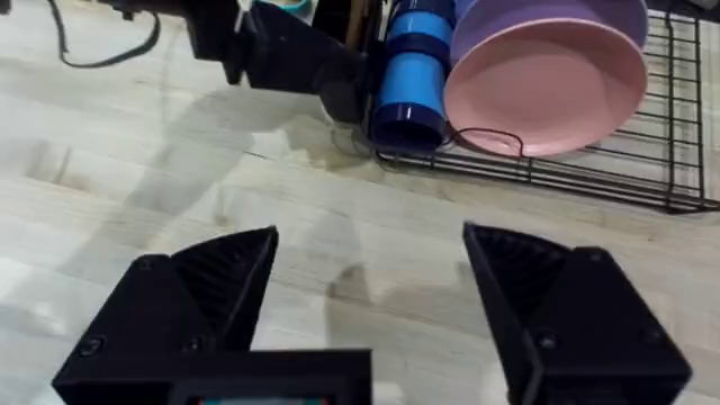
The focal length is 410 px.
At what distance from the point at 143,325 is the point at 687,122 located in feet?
1.958

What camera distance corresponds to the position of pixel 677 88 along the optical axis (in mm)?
504

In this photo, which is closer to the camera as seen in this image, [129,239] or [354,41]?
[354,41]

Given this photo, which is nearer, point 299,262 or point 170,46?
point 299,262

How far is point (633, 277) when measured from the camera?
44.7 cm

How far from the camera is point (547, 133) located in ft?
1.437

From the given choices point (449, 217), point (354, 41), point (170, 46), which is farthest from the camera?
point (170, 46)

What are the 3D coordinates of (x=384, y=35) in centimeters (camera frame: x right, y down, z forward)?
(2.3, -19.3, 49.1)

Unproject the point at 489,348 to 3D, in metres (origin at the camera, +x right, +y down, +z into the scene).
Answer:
(0.130, 0.158, 0.429)

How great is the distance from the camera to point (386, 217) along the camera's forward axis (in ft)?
1.523

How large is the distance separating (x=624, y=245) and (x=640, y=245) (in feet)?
0.058

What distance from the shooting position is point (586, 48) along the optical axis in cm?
35.1

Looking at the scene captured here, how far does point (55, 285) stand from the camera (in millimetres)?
446

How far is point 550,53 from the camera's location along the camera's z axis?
1.190 ft

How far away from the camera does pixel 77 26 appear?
530 mm

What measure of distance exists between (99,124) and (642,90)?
0.578m

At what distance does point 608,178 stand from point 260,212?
1.319 ft

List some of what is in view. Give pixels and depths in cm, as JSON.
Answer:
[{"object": "rack", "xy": [675, 147], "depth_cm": 48.4}, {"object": "pink plate", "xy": [546, 90], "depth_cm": 39.7}, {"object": "blue cup", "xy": [411, 68], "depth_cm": 41.4}]
